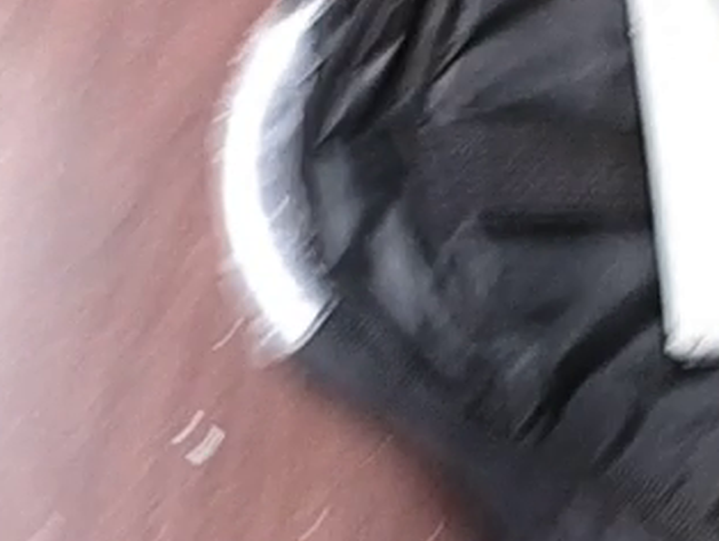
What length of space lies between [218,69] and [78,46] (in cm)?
4.4

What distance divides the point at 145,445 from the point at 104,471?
1.4cm

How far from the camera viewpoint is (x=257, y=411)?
0.710 feet

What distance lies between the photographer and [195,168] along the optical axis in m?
0.226

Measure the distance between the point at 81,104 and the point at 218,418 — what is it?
10.0 centimetres

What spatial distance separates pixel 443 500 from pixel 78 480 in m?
0.107

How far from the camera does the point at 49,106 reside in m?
0.216

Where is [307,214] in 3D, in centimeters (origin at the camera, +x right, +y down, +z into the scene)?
(-1.4, -1.6, 21.6)

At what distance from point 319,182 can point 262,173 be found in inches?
0.64

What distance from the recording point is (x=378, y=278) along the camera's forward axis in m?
0.216

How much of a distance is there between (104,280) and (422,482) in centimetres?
11.0

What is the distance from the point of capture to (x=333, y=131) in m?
0.222

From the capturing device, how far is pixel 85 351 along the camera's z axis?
206 mm

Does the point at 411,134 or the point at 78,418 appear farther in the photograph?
the point at 411,134

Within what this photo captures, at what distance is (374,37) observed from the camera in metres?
0.227

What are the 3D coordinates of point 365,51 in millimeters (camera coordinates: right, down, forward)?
(1, -65, 226)

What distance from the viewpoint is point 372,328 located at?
213mm

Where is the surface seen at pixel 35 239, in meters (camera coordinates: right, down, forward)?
(-0.092, -0.010, 0.208)

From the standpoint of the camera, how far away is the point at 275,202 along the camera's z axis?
0.707 ft
